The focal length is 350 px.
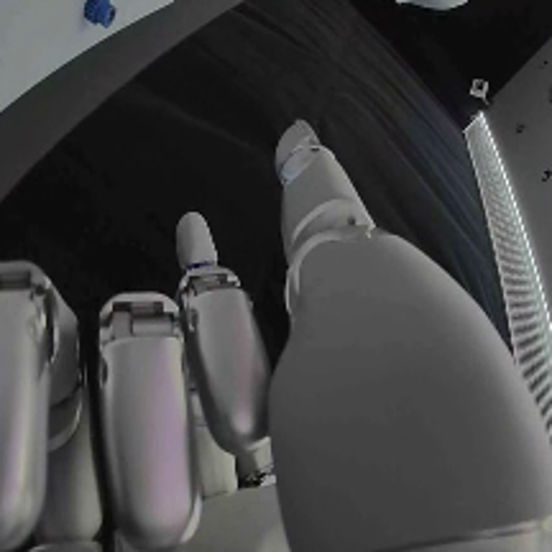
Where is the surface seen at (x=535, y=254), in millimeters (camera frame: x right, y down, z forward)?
(1365, -98, 1505)

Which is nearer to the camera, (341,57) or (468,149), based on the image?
(341,57)

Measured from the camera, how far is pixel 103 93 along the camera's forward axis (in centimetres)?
34.7

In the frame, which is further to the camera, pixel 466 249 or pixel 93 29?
pixel 466 249

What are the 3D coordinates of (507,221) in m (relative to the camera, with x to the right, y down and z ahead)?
(1.406, -0.275, 1.805)

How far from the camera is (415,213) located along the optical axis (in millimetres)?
1355

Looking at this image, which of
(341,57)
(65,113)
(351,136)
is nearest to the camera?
(65,113)

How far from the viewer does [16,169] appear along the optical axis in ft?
0.831

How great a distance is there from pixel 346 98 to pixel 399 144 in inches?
14.03

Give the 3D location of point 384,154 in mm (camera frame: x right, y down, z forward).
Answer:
(479, -434, 1446)

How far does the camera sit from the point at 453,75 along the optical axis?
251.3cm

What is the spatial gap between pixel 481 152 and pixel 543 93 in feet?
2.032

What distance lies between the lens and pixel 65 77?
0.258 metres

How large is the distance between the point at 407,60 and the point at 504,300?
188.4cm

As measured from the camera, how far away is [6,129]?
212 millimetres

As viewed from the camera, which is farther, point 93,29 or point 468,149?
point 468,149

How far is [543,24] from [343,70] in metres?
2.055

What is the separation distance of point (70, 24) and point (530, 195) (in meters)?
2.268

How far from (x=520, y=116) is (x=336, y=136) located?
191.4cm

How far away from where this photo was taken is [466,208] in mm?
1807

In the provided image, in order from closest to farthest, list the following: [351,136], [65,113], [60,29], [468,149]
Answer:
[60,29]
[65,113]
[351,136]
[468,149]

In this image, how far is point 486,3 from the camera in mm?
2147

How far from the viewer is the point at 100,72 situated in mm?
317
